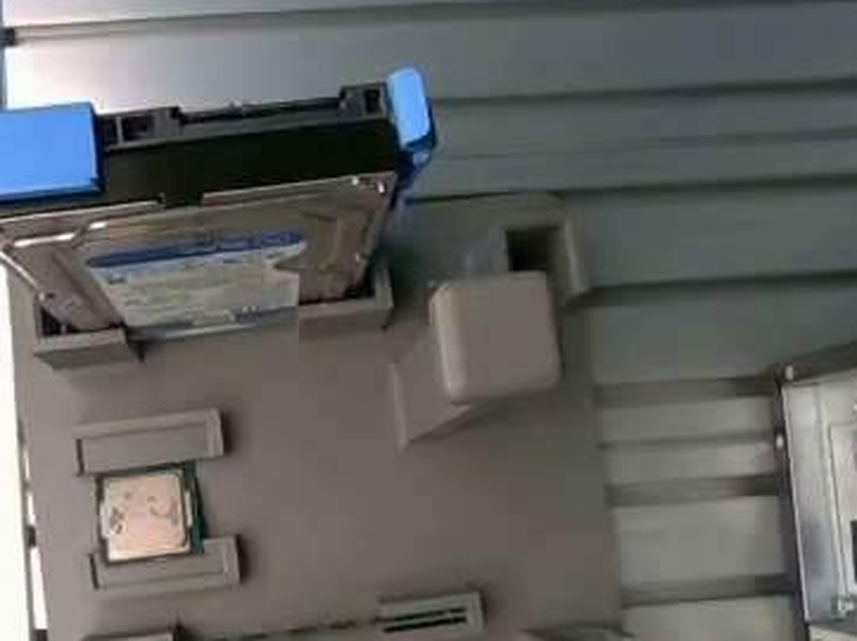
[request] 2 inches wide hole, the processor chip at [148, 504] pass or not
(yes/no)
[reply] yes
